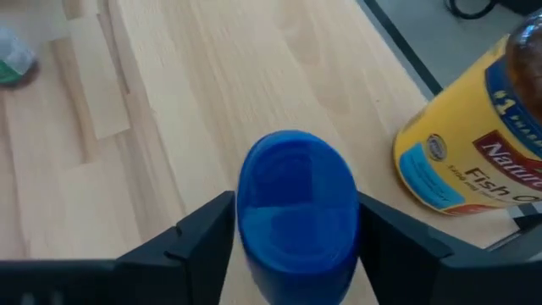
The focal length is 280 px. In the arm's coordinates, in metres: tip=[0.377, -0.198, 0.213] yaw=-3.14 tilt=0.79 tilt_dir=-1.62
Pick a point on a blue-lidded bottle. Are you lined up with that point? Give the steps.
Blue-lidded bottle: at (295, 211)
Where the gripper would land if lowered straight down: (295, 200)
Error right in the image ≈ -0.003 m
Error up in the image ≈ -0.009 m
Image right, in the arm's axes = (cos(yaw), sin(yaw)) = (cos(-3.14), sin(-3.14)) = (-1.000, -0.002)
Image up, in the arm's axes = (-sin(yaw), cos(yaw)) = (0.002, -1.000)
Move = error right × image right + error up × image up = -0.003 × (-1.000, -0.002) + (-0.009) × (0.002, -1.000) = (0.003, 0.009) m
Goal = tip + move = (0.377, -0.198) + (0.003, 0.009) = (0.380, -0.189) m
Length of the move = √(0.003² + 0.009²) = 0.009 m
Lined up (within 0.02 m)? 0.009 < 0.02, so yes
